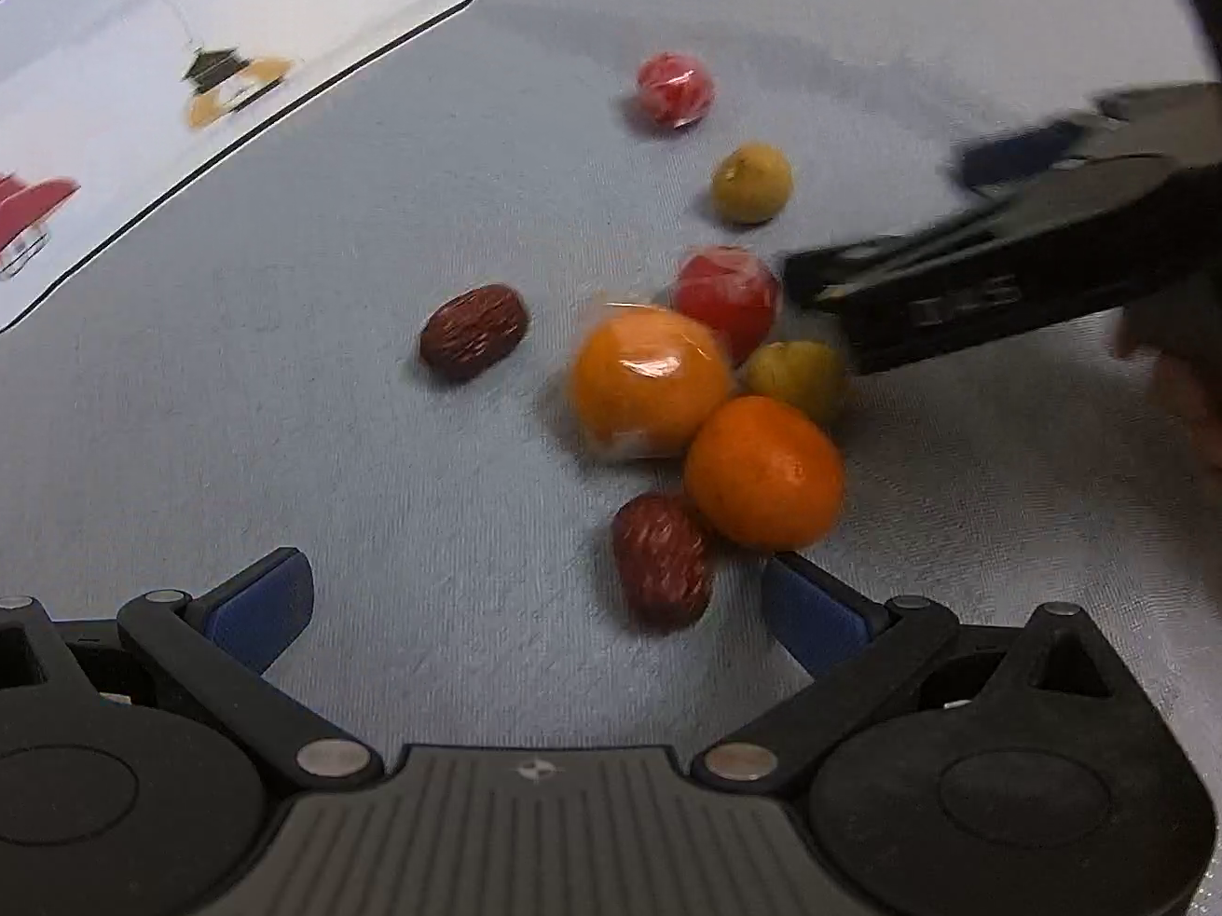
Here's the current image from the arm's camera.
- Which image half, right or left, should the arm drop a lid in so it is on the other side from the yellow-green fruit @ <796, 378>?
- Left
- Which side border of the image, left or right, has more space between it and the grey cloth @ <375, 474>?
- Right
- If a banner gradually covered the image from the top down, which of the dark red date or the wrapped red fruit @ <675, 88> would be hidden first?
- The wrapped red fruit
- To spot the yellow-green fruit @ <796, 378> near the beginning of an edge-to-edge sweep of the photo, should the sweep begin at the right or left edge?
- Right
